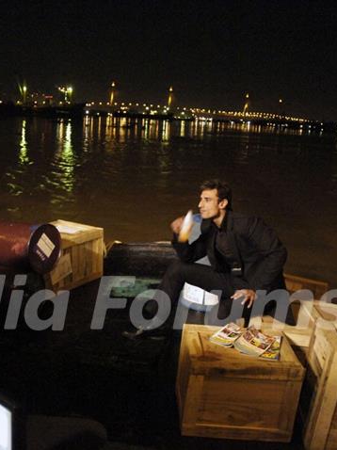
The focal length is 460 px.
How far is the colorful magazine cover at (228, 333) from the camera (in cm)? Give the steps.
Endpoints: (234, 322), (218, 345)
True size ≈ 22.0 cm
Apparent size = √((234 − 218)² + (345 − 322)²) = 28 px
Depth = focal length × true size ÷ apparent size = 460 × 22.0 ÷ 28 = 361.4 cm
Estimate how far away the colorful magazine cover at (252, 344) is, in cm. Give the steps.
Endpoints: (233, 344), (276, 354)
True size ≈ 33.6 cm
Apparent size = √((276 − 233)² + (354 − 344)²) = 44 px
Depth = focal length × true size ÷ apparent size = 460 × 33.6 ÷ 44 = 351.3 cm
